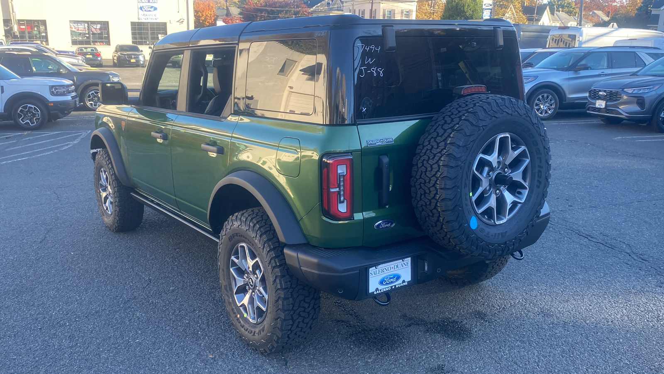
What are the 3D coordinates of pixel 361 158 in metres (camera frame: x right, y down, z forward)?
(0.15, -0.15, 2.70)

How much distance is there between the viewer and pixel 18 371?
298cm

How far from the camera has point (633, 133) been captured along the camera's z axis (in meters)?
10.8

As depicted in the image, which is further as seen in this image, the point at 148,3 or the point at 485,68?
the point at 148,3

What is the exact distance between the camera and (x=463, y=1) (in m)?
30.2

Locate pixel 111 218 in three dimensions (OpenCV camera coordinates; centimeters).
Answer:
(-221, 32, 522)

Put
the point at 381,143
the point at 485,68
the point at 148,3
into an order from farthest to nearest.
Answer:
the point at 148,3
the point at 485,68
the point at 381,143

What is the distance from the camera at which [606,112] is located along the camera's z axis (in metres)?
11.0

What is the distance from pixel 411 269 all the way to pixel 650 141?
8949 mm

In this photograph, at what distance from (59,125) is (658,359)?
43.1 ft

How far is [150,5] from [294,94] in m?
40.4

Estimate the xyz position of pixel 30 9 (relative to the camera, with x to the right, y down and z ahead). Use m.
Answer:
(-20.94, -12.28, 36.25)

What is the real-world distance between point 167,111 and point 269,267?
1.87m

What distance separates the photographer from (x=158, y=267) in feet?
14.6

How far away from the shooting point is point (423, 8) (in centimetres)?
5256

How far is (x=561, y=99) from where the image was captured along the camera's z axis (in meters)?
12.8

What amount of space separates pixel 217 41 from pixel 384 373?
7.97 feet

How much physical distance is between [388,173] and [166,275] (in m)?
2.37

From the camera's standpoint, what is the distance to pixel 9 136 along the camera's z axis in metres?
11.3

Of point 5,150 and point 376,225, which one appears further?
point 5,150

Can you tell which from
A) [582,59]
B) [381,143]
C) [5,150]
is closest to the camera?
[381,143]

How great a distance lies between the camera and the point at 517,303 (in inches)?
147

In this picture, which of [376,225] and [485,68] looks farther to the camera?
[485,68]
